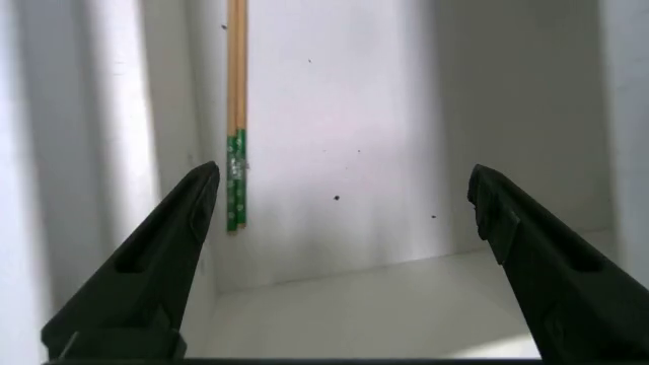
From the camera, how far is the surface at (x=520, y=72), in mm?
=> 253 mm.
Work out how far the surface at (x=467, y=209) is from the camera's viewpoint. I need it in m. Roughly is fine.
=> 0.25 m.
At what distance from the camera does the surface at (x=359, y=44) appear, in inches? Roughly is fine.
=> 9 in.
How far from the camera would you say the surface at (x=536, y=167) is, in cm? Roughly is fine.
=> 26 cm.
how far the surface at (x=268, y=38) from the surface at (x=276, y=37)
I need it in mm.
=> 6 mm.
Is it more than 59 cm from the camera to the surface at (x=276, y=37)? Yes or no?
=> No.
